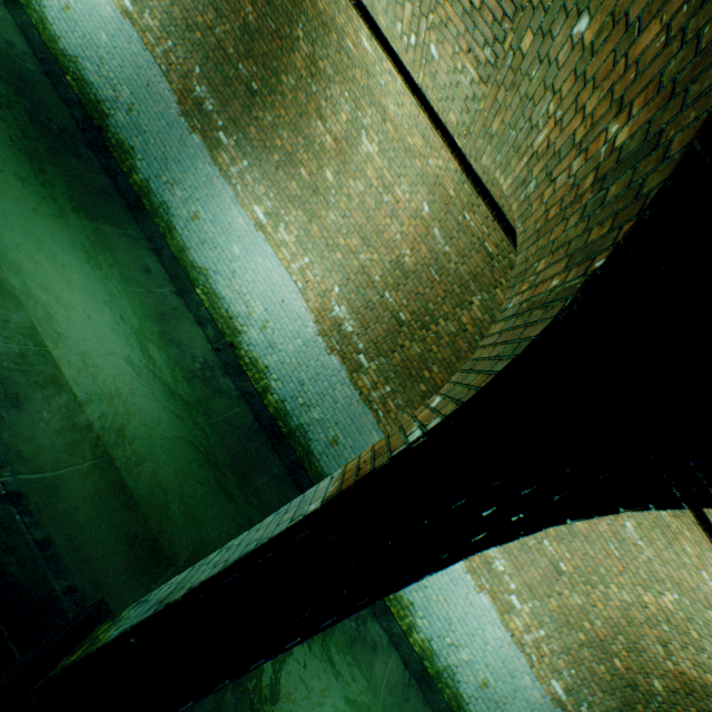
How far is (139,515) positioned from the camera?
342cm

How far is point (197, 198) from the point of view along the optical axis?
6.80m

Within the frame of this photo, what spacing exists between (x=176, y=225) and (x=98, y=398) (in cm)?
415

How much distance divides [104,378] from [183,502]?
1.75 m

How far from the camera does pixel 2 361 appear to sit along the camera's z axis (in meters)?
2.99

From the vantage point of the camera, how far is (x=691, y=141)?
1.07 m

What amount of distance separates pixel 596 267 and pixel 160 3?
972cm

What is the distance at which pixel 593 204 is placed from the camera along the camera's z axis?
157cm

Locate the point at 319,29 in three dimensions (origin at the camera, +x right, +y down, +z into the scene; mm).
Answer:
(-529, -4779, 5211)

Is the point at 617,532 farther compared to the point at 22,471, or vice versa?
the point at 617,532

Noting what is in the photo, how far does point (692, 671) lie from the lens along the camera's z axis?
5320 mm

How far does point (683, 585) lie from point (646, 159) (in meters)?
6.17

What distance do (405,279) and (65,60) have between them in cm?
805

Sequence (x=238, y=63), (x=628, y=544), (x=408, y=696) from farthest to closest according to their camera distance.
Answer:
(x=238, y=63) → (x=408, y=696) → (x=628, y=544)

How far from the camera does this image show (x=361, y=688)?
518cm

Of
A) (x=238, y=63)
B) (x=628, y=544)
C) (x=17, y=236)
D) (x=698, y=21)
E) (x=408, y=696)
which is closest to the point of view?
(x=698, y=21)

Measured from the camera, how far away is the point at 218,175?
6.78 meters

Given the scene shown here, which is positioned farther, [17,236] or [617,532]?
[617,532]

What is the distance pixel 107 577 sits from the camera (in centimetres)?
269

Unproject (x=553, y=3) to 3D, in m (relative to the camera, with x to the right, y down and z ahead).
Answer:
(1.15, -2.04, 2.06)

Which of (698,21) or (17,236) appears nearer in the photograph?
(698,21)

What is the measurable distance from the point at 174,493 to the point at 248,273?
4.06m

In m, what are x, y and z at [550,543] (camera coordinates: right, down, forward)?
(3.27, 3.16, 6.00)
